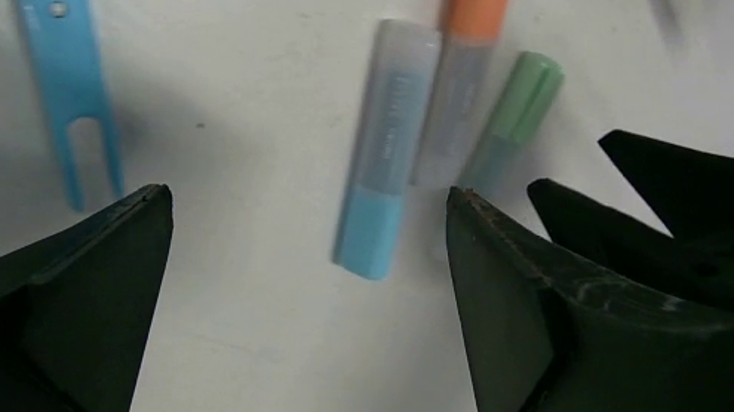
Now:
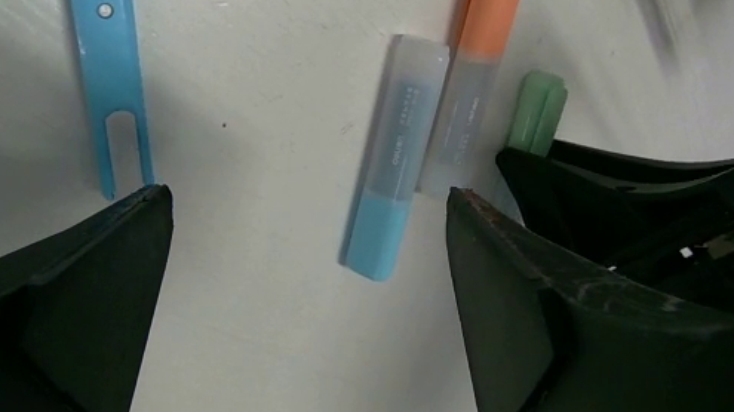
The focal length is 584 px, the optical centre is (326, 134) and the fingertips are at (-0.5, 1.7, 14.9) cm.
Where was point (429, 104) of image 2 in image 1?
[421, 93]
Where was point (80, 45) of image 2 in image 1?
[33, 47]
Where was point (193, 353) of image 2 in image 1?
[183, 359]
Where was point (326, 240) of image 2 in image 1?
[317, 239]
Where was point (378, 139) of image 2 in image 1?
[368, 133]
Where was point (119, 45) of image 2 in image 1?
[77, 46]
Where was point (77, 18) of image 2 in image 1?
[27, 18]
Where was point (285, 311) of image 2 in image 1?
[277, 314]
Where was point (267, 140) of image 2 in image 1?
[249, 138]
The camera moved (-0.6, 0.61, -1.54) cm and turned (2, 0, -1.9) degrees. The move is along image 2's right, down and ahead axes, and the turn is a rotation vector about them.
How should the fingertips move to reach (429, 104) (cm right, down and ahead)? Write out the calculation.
Match in image 1: (421, 93)
Lens distortion: small
Without the rotation = (421, 93) rotated by (-2, 0, 1.9) degrees = (422, 117)
Disparity in y = 117 − 104 = 13 px
Pixels from centre = 117 − 134 = -17 px
Depth = (focal length × move down − pixels from centre × move ahead) / disparity = (584 × 0.61 − (-17) × (-1.54)) / 13 = (356.24 − 26.18) / 13 = 330.06 / 13 = 25.4 cm
Right of the camera = (x − centre x) × depth / focal length = (429 − 326) × 25.4 / 584 = 4.5 cm
Down from the camera = (y − centre y) × depth / focal length = (104 − 134) × 25.4 / 584 = -1.3 cm
Offset = (right, down, depth) − fingertips = (4.5, -1.3, 25.4) − (-0.5, 1.7, 14.9) = (5.0, -3.0, 10.5) cm
If I closed now, would that point be between the fingertips? no
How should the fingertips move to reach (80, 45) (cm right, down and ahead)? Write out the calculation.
Match in image 1: (33, 47)
Lens distortion: small
Without the rotation = (33, 47) rotated by (-2, 0, 1.9) degrees = (37, 58)
Disparity in x = 37 − 80 = -43 px
Pixels from centre = 37 − 326 = -289 px
Depth = (focal length × move right − pixels from centre × move ahead) / disparity = (584 × (-0.6) − (-289) × (-1.54)) / (-43) = (-350.4 − 445.06) / (-43) = -795.46 / (-43) = 18.5 cm
Right of the camera = (x − centre x) × depth / focal length = (80 − 326) × 18.5 / 584 = -7.8 cm
Down from the camera = (y − centre y) × depth / focal length = (45 − 134) × 18.5 / 584 = -2.8 cm
Offset = (right, down, depth) − fingertips = (-7.8, -2.8, 18.5) − (-0.5, 1.7, 14.9) = (-7.3, -4.5, 3.6) cm
If I closed now, would that point be between the fingertips? no
